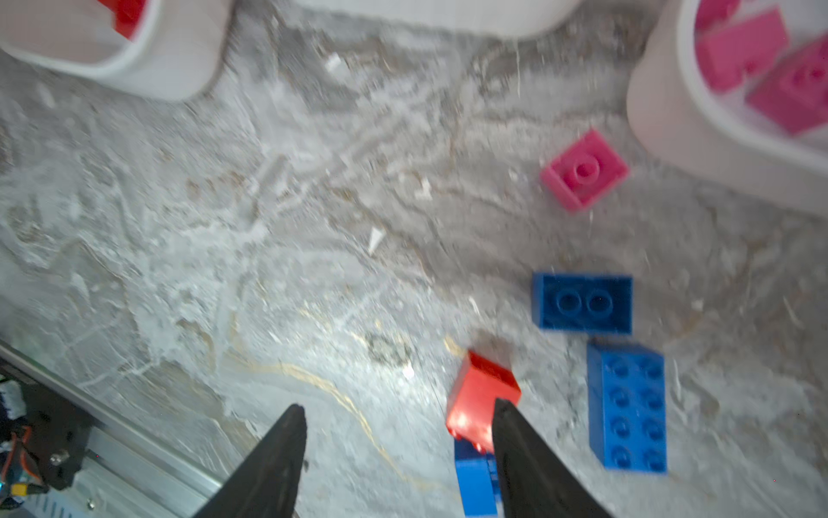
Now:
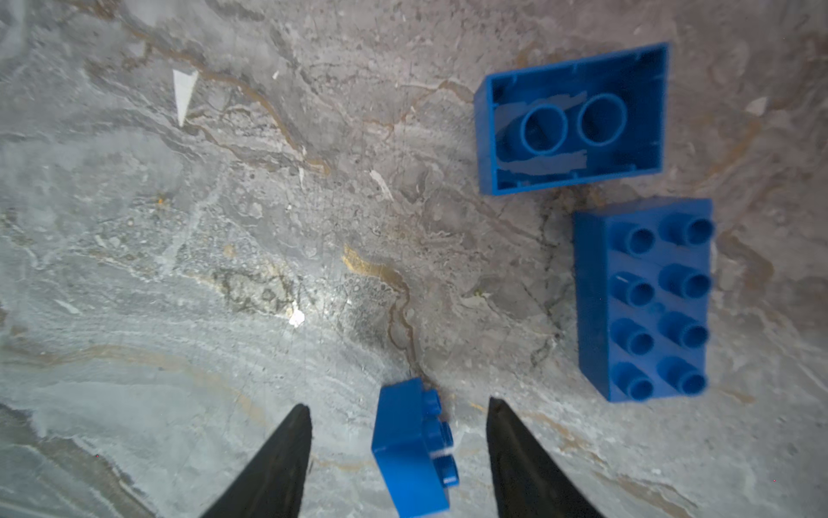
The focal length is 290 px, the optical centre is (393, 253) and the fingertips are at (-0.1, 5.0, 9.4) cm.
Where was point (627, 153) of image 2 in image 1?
[613, 322]
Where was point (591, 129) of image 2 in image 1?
[594, 307]
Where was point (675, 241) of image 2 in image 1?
[642, 374]
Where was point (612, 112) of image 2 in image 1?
[605, 301]
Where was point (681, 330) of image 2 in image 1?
[647, 428]
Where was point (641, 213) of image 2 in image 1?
[624, 354]
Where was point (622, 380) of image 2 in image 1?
[612, 454]
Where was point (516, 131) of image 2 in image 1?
[554, 299]
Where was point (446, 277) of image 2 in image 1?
[505, 366]
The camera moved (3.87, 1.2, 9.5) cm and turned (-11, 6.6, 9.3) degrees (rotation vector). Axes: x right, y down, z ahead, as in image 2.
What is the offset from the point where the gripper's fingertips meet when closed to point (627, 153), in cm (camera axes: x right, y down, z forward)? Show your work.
Match in image 1: (613, 322)
Lens distortion: small, but non-square pixels can throw off triangulation
Depth by eye ~ 8.9 cm
Right of the camera ~ 7.3 cm
Down from the camera ~ -2.9 cm
Offset = (right, down, depth) - fingertips = (7.3, -2.9, 8.9) - (-0.1, 5.0, 9.4) = (7.4, -7.9, -0.5) cm
Is that point where the fingertips would close? no
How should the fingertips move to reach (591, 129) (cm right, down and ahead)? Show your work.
Match in image 1: (594, 307)
Lens distortion: small, but non-square pixels can throw off triangulation
Depth by eye ~ 9.3 cm
Right of the camera ~ 6.4 cm
Down from the camera ~ -3.7 cm
Offset = (right, down, depth) - fingertips = (6.4, -3.7, 9.3) - (-0.1, 5.0, 9.4) = (6.5, -8.7, -0.1) cm
Is that point where the fingertips would close? no
